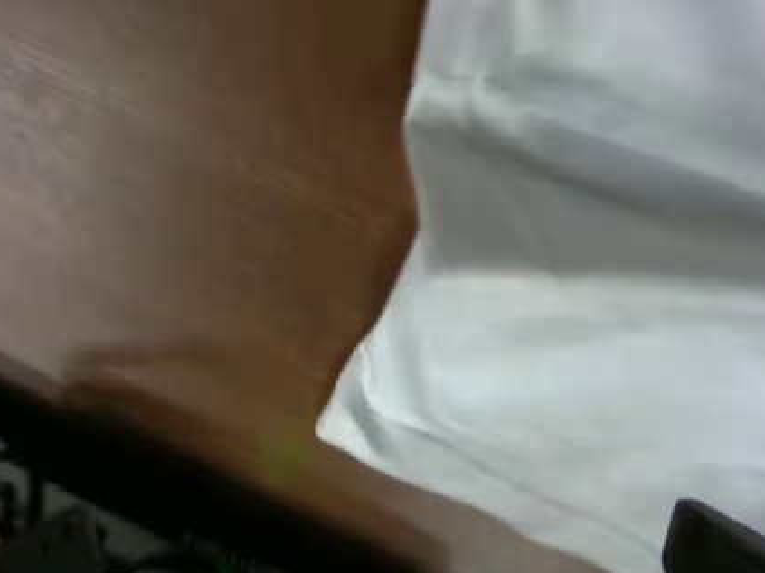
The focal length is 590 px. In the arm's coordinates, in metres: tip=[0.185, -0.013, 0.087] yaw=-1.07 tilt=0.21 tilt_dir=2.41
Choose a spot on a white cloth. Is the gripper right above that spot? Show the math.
White cloth: pixel (668, 333)
Going straight down, the gripper lands at: (449, 283)
Offset right in the image ≈ 0.064 m
Offset up in the image ≈ -0.009 m
Image right, in the arm's axes = (cos(yaw), sin(yaw)) = (cos(-1.07), sin(-1.07)) = (0.480, -0.877)
Image up, in the arm's axes = (-sin(yaw), cos(yaw)) = (0.877, 0.480)
Move = offset right × image right + offset up × image up = 0.064 × (0.480, -0.877) + (-0.009) × (0.877, 0.480) = (0.023, -0.060) m
Target = tip + move = (0.185, -0.013) + (0.023, -0.060) = (0.208, -0.073) m
Distance to move = √(0.023² + (-0.060)²) = 0.064 m
Lined up (within 0.02 m)? 0.064 ≥ 0.02, so no
